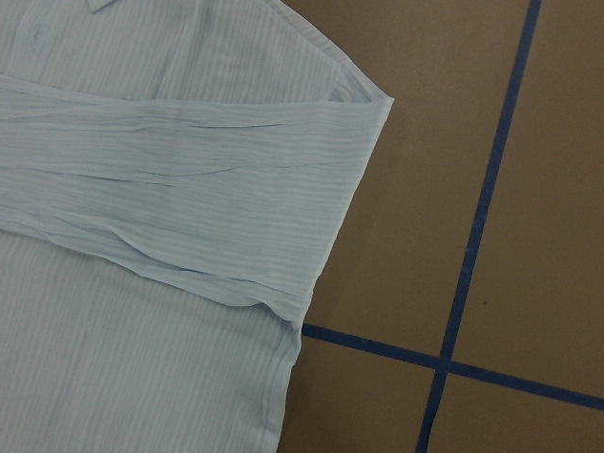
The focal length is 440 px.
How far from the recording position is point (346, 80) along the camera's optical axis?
1.183 ft

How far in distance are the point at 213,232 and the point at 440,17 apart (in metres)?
0.260

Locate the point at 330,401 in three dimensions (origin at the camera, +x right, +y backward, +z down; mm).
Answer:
(23, -348, 139)

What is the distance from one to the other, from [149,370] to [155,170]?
0.156 metres

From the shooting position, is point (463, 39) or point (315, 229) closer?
point (315, 229)

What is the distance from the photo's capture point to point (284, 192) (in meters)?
0.349

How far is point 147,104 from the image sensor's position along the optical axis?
351 millimetres

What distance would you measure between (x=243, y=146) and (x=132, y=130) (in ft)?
0.291

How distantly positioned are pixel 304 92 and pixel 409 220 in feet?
0.443

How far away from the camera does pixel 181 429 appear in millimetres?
338

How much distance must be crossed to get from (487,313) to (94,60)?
375mm

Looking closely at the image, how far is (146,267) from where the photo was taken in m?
0.342

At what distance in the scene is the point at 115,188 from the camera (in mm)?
346

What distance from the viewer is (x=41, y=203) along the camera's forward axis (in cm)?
34.3

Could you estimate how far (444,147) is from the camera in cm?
36.3

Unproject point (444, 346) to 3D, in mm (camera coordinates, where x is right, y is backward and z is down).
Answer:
(114, -355, 97)

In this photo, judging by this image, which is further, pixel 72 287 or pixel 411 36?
pixel 411 36

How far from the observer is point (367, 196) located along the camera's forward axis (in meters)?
0.358

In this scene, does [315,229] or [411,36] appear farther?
[411,36]

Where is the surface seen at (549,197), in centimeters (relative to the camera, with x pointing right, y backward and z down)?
(20.5, -36.5, -2.4)

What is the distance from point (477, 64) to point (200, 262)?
0.920 ft
